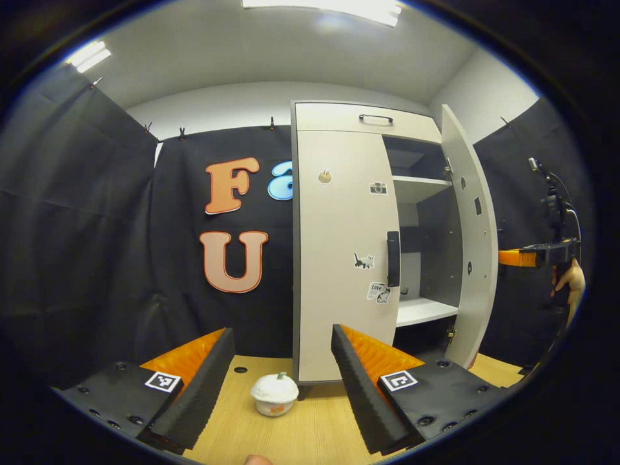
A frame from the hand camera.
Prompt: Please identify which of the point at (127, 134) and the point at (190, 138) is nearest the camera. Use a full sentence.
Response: Of the point at (127, 134) and the point at (190, 138), the lower depth value goes to the point at (127, 134).

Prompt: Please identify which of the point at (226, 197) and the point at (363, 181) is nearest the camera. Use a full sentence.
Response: Of the point at (226, 197) and the point at (363, 181), the lower depth value goes to the point at (363, 181).

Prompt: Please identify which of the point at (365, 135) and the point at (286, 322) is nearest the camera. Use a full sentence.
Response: Of the point at (365, 135) and the point at (286, 322), the lower depth value goes to the point at (365, 135).

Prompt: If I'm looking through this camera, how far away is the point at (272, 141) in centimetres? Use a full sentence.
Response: The scene depth at the point at (272, 141) is 103.6 centimetres.

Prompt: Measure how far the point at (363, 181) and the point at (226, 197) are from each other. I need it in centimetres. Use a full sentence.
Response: Between the point at (363, 181) and the point at (226, 197), the distance is 70.3 centimetres.

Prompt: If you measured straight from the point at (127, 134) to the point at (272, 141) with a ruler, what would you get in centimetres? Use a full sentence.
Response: Measured point to point, the point at (127, 134) and the point at (272, 141) are 79.5 centimetres apart.

